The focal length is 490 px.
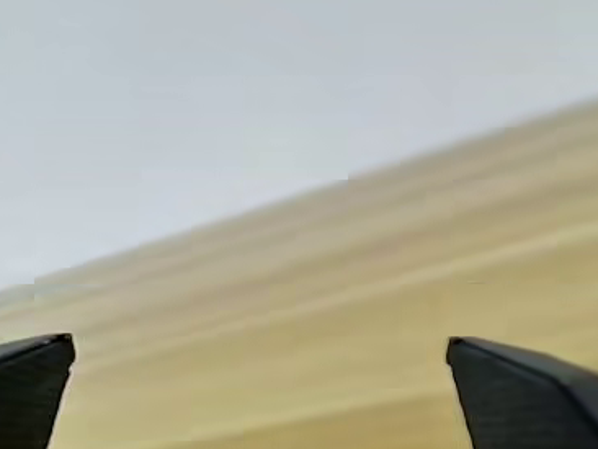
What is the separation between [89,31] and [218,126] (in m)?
0.150

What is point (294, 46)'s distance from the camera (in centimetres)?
48.9

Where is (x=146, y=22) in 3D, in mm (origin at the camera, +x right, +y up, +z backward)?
(-145, 189, -484)

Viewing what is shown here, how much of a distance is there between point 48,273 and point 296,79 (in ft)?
1.188

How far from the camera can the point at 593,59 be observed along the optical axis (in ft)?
1.641

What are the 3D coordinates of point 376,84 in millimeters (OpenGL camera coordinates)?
(72, 131, -502)

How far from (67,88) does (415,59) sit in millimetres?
340

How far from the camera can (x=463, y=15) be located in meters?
0.486

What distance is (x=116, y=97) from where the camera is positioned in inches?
19.82

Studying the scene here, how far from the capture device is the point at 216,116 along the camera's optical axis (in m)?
0.508

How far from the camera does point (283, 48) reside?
0.489 meters

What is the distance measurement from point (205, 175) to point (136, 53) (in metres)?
0.132

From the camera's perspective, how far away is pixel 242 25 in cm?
48.3

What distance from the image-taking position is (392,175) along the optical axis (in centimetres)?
51.1

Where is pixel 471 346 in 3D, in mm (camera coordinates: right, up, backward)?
(31, -23, -92)

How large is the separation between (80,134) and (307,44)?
24.7cm

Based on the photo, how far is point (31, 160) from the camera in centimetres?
52.5

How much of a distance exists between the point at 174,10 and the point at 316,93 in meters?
0.152
